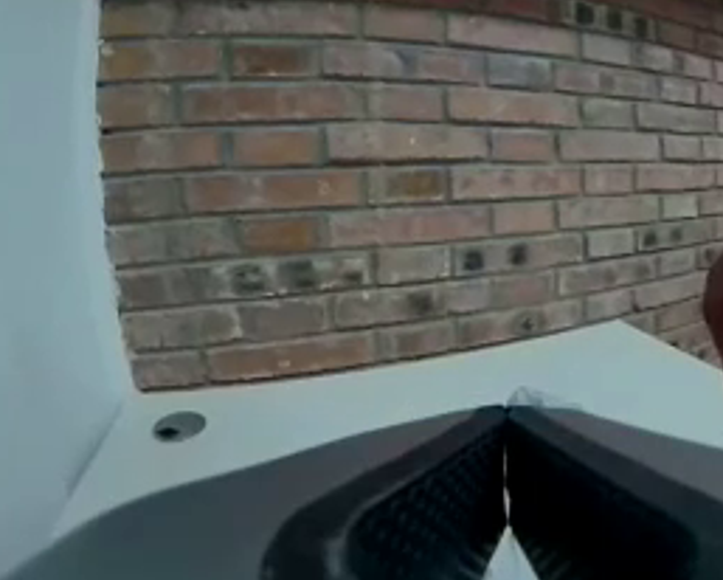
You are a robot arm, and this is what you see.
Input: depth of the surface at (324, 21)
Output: roughly 0.527 m
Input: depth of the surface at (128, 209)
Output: roughly 0.572 m
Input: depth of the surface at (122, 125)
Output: roughly 0.542 m
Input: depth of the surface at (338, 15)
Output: roughly 0.526 m
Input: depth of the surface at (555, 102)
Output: roughly 0.588 m
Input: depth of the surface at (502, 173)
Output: roughly 0.610 m
